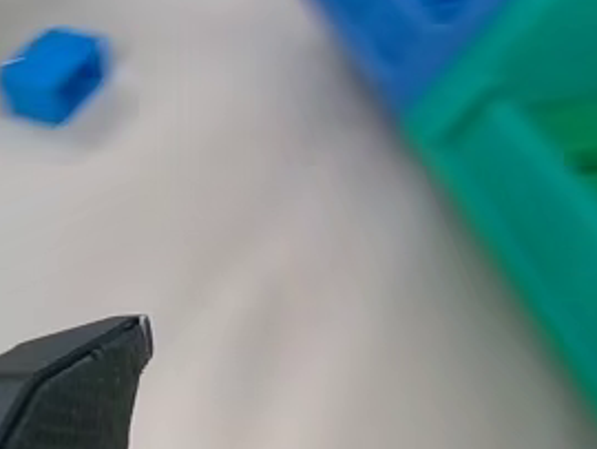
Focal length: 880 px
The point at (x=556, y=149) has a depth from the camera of 0.222 m.
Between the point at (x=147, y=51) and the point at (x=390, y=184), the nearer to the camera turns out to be the point at (x=390, y=184).
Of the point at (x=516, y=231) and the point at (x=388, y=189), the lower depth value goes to the point at (x=516, y=231).
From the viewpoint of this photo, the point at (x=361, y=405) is 0.206 m away.
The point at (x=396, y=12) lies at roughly 0.255 m from the camera.
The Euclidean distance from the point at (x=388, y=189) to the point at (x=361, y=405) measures 0.080 m.
